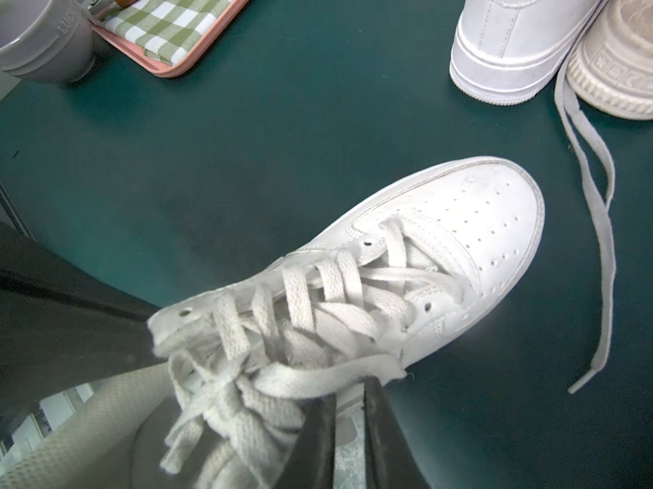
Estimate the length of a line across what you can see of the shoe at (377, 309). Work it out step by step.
Real span ≈ 18.3 cm
Endpoints: (179, 418), (543, 219)
Span in pixels = √((543 − 179)² + (418 − 219)²) = 415 px
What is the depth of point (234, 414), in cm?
8.4
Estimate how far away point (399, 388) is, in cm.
17.5
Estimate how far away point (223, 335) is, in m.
0.089
